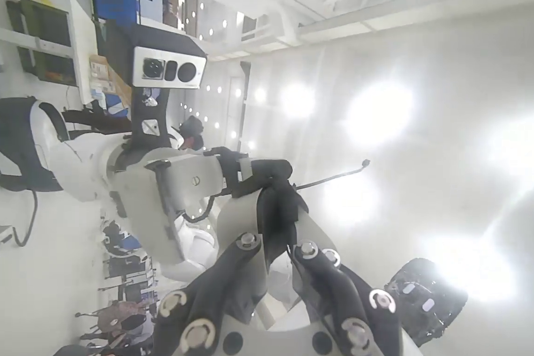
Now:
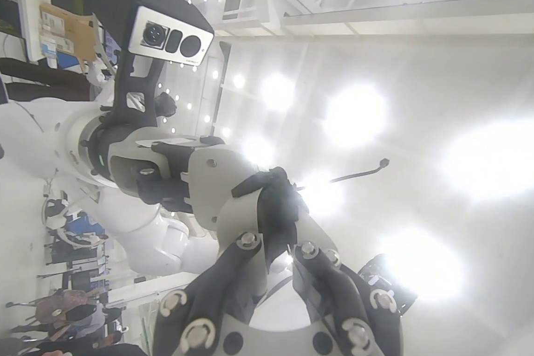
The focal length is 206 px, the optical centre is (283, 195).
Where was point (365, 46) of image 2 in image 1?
[384, 41]
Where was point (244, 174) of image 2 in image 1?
moved
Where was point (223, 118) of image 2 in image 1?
[248, 132]
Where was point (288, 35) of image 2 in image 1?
[304, 44]
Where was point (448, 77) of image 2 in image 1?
[484, 57]
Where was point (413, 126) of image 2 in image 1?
[447, 116]
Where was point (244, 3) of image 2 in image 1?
[260, 22]
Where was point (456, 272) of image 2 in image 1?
[520, 275]
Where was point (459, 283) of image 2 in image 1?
[526, 289]
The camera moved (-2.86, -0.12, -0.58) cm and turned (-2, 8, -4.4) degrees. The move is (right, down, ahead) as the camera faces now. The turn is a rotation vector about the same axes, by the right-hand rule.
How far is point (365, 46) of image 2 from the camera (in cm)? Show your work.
Match in image 1: (384, 41)
Lens distortion: small
With the camera's turn undone = (384, 41) rotated by (2, -8, 4.4) degrees = (364, 46)
Disparity in x = 364 - 365 = -1 px, too small to triangulate
Estimated depth ≈ 421.1 cm
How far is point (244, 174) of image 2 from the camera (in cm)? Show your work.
Match in image 1: it moved, so can't triangulate
Estimated depth ≈ 13.5 cm
